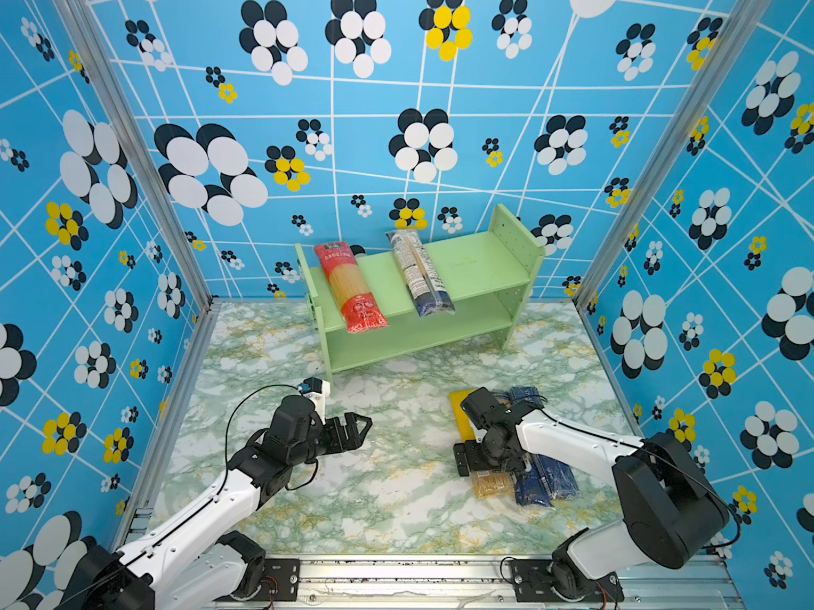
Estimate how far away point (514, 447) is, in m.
0.66
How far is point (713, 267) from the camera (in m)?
0.79
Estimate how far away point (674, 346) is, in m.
0.89
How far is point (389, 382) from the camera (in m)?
1.04
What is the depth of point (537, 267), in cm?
85.5
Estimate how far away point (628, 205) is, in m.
0.99
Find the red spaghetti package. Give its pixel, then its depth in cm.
(362, 310), 76.8 cm
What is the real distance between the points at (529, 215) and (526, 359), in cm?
38.8
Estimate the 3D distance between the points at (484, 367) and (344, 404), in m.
0.39
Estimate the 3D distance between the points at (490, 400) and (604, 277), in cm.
66.8
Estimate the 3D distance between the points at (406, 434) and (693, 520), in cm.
57.5
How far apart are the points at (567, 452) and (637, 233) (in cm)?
74.8
